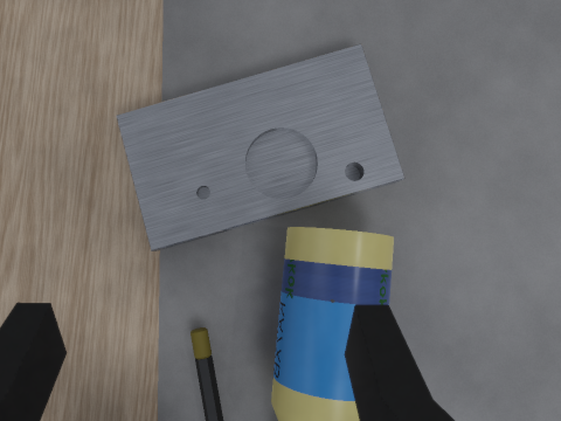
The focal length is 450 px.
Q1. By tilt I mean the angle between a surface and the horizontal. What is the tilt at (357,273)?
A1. 11°

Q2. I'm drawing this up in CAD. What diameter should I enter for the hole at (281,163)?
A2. 3.8 cm

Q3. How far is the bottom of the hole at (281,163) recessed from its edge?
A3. 0.5 cm

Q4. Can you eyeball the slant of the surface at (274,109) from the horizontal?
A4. 0°

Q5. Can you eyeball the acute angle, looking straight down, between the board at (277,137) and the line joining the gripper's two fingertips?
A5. 16°

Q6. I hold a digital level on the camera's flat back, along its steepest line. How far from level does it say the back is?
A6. 6°

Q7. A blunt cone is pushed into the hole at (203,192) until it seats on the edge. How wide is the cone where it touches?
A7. 0.7 cm

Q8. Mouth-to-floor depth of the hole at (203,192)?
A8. 0.5 cm

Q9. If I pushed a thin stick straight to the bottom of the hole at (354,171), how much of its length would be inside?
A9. 1.0 cm

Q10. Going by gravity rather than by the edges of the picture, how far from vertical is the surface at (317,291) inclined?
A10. 64°

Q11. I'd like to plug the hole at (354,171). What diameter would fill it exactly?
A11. 1.0 cm

